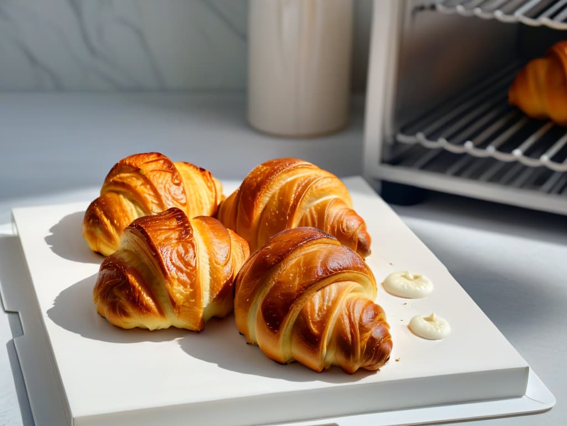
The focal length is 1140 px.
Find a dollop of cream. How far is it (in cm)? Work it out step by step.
Pixel: (407, 284)
Edges: (382, 282), (432, 287)
Size in the image = √((432 - 382)² + (287 - 282)²) = 50 px
Real size ≈ 3.7 cm
Depth = focal length × real size / size in the image = 1140 × 3.7 / 50 = 84.4 cm
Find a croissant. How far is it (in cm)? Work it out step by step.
Pixel: (311, 303)
Edges: (248, 260), (388, 355)
Size in the image = √((388 - 248)² + (355 - 260)²) = 169 px
Real size ≈ 11.1 cm
Depth = focal length × real size / size in the image = 1140 × 11.1 / 169 = 74.9 cm
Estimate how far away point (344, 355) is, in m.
0.726
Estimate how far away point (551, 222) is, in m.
1.039
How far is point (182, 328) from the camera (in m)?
0.777
